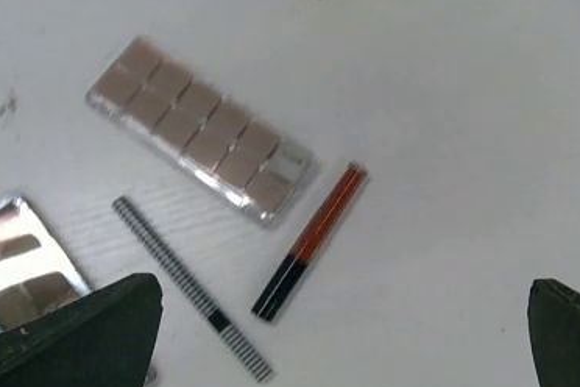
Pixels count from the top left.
If columns are counted from the image's right edge, is the red-black pencil @ (311,241)'s column number minus the long brown palette @ (201,130)'s negative or positive?
Answer:
negative
Once the image is turned upside down by a half-turn rotation, is the red-black pencil @ (311,241) on the right or left of the striped pencil @ (190,287)?
Answer:
left
Which side of the small palette @ (8,258) would I tap, left or right as seen in the image, to move it farther from the long brown palette @ (201,130)?
Answer:
right
Pushing it toward the image centre, which direction does the small palette @ (8,258) go: left or right?
Answer:
right
